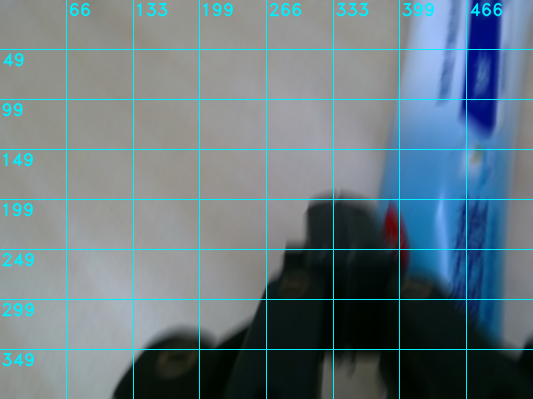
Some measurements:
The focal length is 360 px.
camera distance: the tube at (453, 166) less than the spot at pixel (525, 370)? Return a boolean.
false
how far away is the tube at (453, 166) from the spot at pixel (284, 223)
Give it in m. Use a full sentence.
The Euclidean distance from the spot at pixel (284, 223) to the tube at (453, 166) measures 0.062 meters.
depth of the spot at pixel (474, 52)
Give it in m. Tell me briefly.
The depth of the spot at pixel (474, 52) is 0.119 meters.
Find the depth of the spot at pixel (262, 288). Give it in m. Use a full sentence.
The spot at pixel (262, 288) has a depth from the camera of 0.130 meters.
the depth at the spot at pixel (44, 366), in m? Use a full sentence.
The spot at pixel (44, 366) appears at a camera distance of 0.134 meters.
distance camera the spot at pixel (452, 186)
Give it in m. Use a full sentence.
Looking through the camera, the spot at pixel (452, 186) is about 0.108 meters away.
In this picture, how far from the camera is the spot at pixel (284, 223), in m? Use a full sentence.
The scene depth at the spot at pixel (284, 223) is 0.137 meters.
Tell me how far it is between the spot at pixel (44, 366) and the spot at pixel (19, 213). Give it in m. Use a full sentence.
The straight-line distance between the spot at pixel (44, 366) and the spot at pixel (19, 213) is 0.065 meters.
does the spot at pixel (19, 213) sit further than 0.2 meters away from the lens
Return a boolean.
false
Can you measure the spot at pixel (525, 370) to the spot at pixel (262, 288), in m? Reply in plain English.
Straight-line distance, the spot at pixel (525, 370) to the spot at pixel (262, 288): 0.088 meters.
